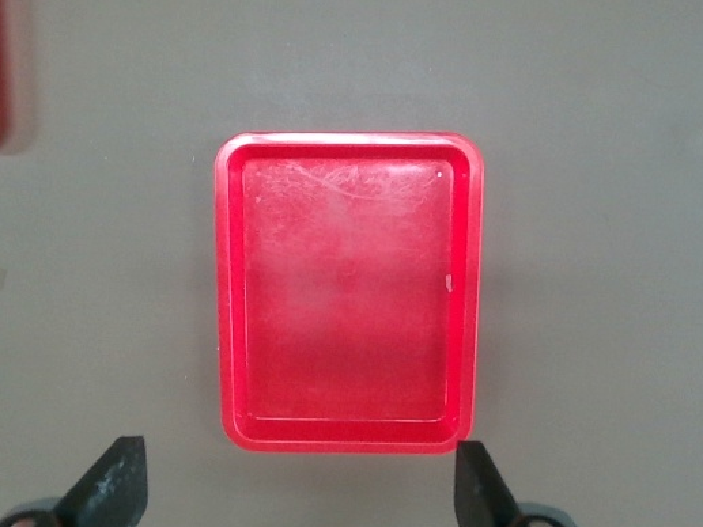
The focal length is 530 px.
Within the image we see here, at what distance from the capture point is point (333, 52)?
1.730ft

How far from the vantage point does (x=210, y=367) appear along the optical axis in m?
0.577

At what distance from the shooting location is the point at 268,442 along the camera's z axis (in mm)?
559

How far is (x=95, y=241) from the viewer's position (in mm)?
557

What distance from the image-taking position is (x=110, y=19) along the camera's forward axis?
52.3cm

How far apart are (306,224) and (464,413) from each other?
0.852 ft

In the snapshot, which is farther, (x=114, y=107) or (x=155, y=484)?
(x=155, y=484)

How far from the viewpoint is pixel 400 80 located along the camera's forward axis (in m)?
0.531

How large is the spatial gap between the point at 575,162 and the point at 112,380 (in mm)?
552

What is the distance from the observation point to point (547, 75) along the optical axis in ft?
1.740

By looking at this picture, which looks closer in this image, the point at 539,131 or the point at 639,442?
the point at 539,131

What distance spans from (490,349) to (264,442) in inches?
10.29

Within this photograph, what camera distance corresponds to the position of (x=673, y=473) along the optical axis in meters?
0.593

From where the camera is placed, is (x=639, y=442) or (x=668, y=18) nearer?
(x=668, y=18)

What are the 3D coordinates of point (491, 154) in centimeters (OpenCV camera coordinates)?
(14.3, -11.2, 54.2)

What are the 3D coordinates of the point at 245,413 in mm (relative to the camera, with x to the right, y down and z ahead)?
(-117, 165, 576)

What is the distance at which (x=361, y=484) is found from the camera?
597 millimetres

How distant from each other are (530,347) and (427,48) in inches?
13.05

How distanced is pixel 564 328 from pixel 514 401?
9.7 centimetres

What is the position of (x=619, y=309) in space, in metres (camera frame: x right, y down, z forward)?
(0.286, 0.049, 0.566)

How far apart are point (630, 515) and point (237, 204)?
1.836 feet
